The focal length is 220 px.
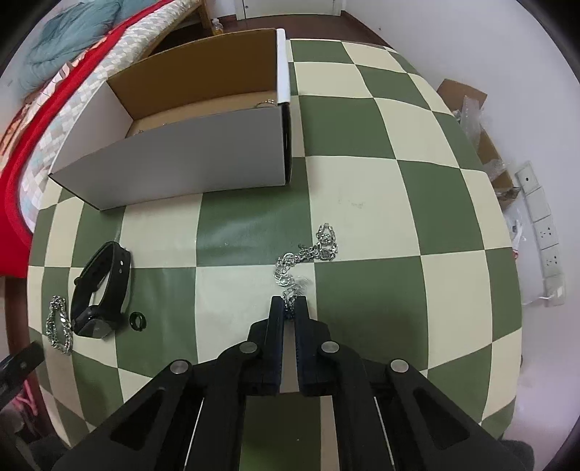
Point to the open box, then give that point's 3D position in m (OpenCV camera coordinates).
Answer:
(174, 164), at (-0.067, -0.048, 0.113)

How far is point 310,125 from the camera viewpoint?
0.164 m

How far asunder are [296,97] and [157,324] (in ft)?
0.717

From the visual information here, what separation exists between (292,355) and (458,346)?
0.396 feet

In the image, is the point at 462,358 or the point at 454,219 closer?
the point at 462,358

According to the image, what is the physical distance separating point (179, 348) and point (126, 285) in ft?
0.192

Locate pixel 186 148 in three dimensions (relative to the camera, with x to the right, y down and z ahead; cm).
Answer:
(-5.4, -5.2, 10.2)

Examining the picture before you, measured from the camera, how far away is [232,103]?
0.173 meters

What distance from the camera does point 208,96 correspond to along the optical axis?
174mm

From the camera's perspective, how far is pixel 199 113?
17.2cm

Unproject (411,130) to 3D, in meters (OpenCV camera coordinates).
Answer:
(0.115, -0.107, 0.164)

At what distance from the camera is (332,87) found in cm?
18.0

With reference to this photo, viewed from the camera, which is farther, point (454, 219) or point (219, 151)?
point (454, 219)

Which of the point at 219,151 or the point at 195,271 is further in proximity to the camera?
the point at 195,271

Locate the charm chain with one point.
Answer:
(308, 257)

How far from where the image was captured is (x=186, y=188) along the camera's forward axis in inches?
5.51

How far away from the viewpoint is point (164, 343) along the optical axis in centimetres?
12.1

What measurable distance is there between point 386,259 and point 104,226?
0.735ft

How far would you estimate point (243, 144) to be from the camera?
0.106 m
